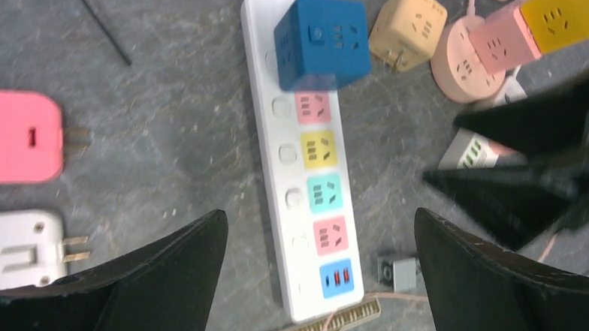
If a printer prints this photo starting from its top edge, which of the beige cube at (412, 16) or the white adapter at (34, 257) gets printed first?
The beige cube.
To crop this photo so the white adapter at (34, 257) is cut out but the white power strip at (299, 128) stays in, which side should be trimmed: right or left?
Left.
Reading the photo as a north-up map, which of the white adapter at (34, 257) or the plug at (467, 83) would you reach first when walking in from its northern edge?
The plug.
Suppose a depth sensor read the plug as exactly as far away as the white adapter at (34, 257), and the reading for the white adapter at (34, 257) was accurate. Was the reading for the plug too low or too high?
Too low.
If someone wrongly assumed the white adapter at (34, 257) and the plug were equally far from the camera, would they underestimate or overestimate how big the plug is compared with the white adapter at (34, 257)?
Underestimate.
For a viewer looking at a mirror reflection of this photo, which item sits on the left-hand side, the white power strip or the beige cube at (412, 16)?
The beige cube.
